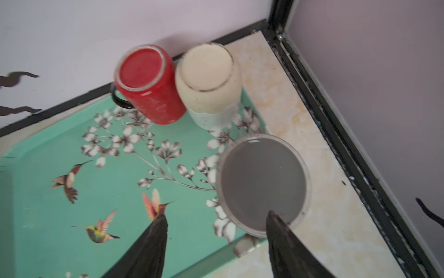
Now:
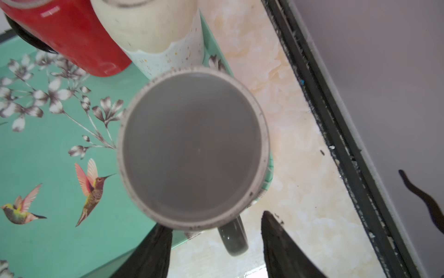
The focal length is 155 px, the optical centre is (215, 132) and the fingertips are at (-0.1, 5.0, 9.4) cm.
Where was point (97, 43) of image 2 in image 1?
[168, 105]
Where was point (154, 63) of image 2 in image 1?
[211, 118]
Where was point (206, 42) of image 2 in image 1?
[242, 98]
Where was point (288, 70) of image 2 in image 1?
[307, 115]
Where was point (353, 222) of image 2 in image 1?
[381, 246]
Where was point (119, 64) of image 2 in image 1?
[177, 116]
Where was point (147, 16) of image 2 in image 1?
[216, 95]
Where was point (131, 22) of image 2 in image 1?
[206, 99]
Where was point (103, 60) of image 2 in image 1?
[168, 115]
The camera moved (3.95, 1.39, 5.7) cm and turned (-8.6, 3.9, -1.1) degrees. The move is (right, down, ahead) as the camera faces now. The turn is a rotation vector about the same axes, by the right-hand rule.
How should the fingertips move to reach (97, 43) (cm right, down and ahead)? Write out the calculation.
In image 1: (168, 105)
Lens distortion: small
Corrected for the turn = (168, 105) rotated by (8.6, -3.9, 1.1) degrees = (155, 78)
Shift in x = 155 - 97 = 58 px
Pixels from centre = 155 - 215 = -60 px
Depth = (focal length * move right - pixels from centre * move ahead) / shift = (155 * 3.95 - (-60) * 5.7) / 58 = (612.25 - (-342)) / 58 = 954.25 / 58 = 16.5 cm
Right of the camera ~ -12.6 cm
Down from the camera ~ -8.8 cm
Offset = (right, down, depth) - fingertips = (-12.6, -8.8, 16.5) - (-0.1, 5.0, 9.4) = (-12.5, -13.8, 7.1) cm
Between the fingers? no
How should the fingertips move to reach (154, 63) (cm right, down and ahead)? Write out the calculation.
In image 1: (211, 118)
Lens distortion: small
Corrected for the turn = (211, 118) rotated by (8.6, -3.9, 1.1) degrees = (201, 94)
Shift in x = 201 - 154 = 47 px
Pixels from centre = 201 - 215 = -14 px
Depth = (focal length * move right - pixels from centre * move ahead) / shift = (155 * 3.95 - (-14) * 5.7) / 47 = (612.25 - (-79.8)) / 47 = 692.05 / 47 = 14.7 cm
Right of the camera ~ -5.8 cm
Down from the camera ~ -6.1 cm
Offset = (right, down, depth) - fingertips = (-5.8, -6.1, 14.7) - (-0.1, 5.0, 9.4) = (-5.7, -11.1, 5.3) cm
Between the fingers? no
